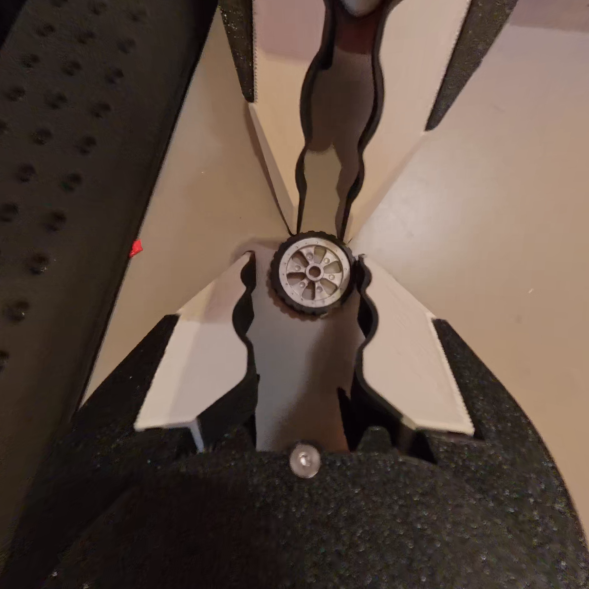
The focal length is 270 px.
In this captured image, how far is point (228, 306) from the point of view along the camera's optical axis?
0.10 m

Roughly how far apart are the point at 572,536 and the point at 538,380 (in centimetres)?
12.9

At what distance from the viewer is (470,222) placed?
0.16 meters

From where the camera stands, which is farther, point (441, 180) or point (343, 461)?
point (441, 180)

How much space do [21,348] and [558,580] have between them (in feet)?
0.60

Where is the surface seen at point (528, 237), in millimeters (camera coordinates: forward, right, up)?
(156, 140, 34)

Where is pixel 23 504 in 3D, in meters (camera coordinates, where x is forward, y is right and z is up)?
(0.124, -0.114, -0.089)

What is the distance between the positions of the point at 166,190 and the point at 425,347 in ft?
0.52

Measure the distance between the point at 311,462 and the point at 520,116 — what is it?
0.24 m

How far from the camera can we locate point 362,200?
0.410 ft

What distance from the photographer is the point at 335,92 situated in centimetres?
17.2

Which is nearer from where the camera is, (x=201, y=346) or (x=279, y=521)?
(x=279, y=521)

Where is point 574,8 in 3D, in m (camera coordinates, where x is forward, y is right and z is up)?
(0.184, 0.205, 0.210)

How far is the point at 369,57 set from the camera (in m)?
0.18

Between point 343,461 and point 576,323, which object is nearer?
point 343,461

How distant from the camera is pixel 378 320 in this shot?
0.295 ft

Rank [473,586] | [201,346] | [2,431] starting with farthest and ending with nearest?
[2,431]
[201,346]
[473,586]

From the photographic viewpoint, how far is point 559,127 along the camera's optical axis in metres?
0.17

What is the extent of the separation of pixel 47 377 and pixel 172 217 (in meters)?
0.10

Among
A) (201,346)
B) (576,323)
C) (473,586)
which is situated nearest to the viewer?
(473,586)

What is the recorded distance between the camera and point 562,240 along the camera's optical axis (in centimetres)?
15.5

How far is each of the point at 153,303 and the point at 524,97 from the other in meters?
0.27

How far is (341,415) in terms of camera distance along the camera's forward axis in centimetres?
14.0
